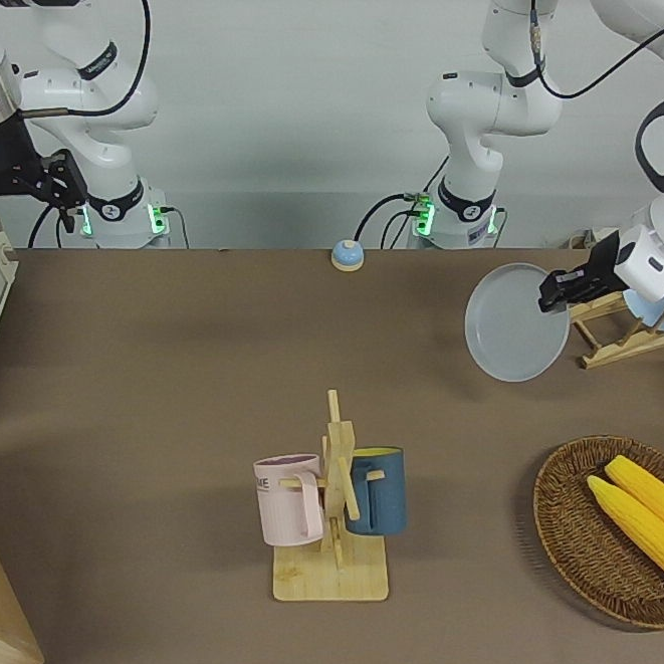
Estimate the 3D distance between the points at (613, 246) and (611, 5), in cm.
30.0
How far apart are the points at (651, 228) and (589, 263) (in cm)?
9.9
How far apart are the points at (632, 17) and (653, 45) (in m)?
0.058
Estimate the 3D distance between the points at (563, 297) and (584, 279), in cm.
5.8
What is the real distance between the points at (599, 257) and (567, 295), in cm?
8.5
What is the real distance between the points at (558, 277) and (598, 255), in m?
0.057
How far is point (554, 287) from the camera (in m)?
0.852
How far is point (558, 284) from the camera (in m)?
0.845
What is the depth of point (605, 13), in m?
0.787
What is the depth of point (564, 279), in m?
0.846
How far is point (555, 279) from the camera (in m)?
0.849
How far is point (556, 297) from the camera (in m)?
0.878
